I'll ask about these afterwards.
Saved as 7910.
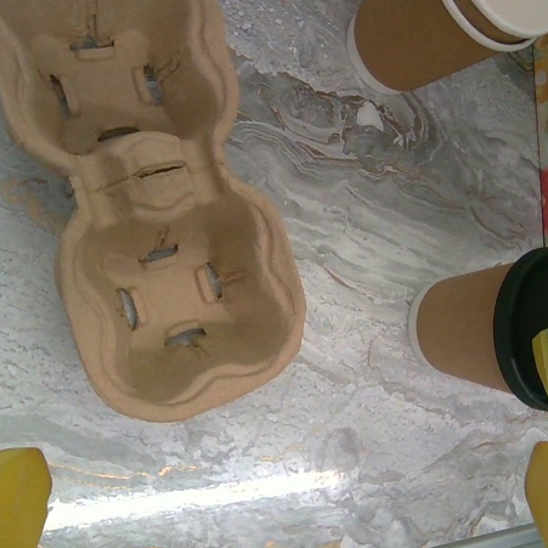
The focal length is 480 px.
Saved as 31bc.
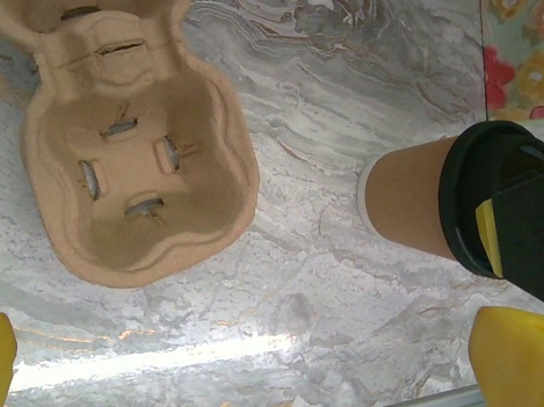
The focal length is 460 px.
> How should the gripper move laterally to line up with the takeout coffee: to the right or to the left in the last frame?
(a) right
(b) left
(a)
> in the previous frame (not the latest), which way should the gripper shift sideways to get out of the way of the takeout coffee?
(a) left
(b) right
(a)
